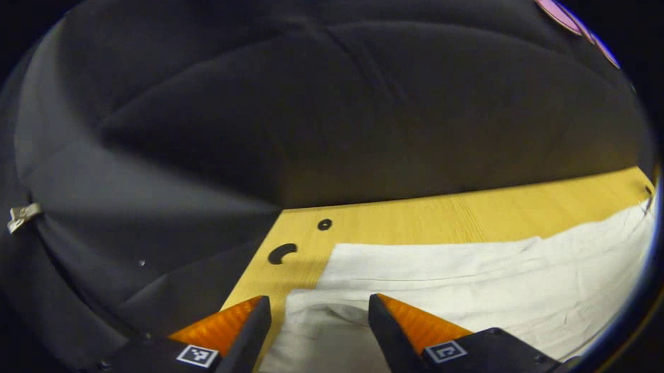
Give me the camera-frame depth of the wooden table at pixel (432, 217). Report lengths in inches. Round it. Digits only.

12

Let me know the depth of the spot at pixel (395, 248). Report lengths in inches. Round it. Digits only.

10

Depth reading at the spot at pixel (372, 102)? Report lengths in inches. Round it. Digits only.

9

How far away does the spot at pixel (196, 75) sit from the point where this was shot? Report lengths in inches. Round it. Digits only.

8

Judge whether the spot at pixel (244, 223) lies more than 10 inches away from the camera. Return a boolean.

True

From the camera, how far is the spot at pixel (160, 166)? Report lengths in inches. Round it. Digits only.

12

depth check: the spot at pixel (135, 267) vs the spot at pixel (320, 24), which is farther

spot at pixel (135, 267)

